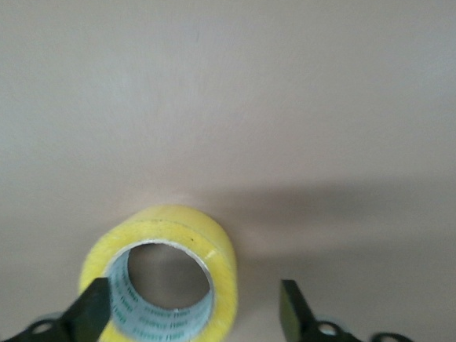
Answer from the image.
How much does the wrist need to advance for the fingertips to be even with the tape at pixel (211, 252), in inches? 1.3
